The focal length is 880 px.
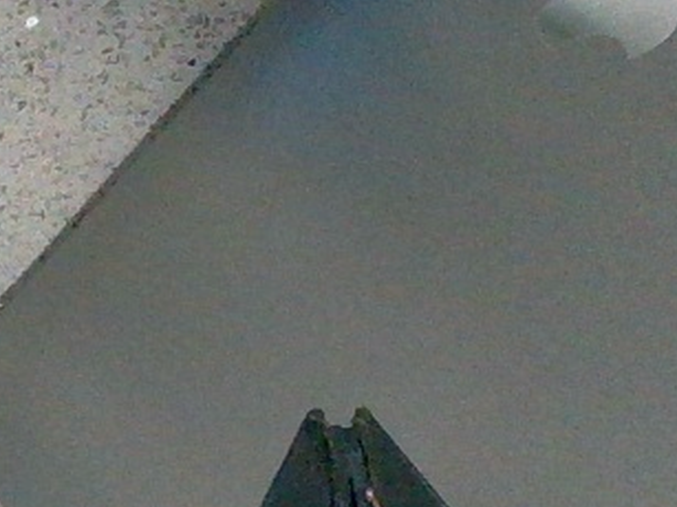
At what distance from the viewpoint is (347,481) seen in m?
0.085

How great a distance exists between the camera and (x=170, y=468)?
0.215 meters

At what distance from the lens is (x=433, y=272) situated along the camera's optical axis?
223 mm

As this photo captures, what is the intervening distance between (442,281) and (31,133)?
0.398 ft

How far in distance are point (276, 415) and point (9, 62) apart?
129mm

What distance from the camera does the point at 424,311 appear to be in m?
0.221

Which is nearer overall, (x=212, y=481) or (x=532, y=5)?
(x=212, y=481)

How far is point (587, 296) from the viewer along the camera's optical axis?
8.60 inches

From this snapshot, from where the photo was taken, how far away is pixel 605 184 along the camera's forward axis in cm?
22.6

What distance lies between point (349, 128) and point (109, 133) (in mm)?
67

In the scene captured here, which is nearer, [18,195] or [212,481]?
[212,481]

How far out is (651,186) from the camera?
8.86 inches

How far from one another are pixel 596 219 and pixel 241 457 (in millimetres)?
105

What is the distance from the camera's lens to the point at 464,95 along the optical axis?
236mm

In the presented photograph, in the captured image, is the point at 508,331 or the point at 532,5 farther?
the point at 532,5

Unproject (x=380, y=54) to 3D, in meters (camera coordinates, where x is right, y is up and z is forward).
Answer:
(0.011, 0.054, 0.241)

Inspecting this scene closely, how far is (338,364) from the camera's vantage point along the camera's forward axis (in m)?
0.219

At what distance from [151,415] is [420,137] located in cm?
10.0

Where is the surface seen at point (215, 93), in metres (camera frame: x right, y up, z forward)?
(-0.034, 0.044, 0.240)

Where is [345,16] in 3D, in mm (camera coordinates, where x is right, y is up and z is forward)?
(1, 65, 245)
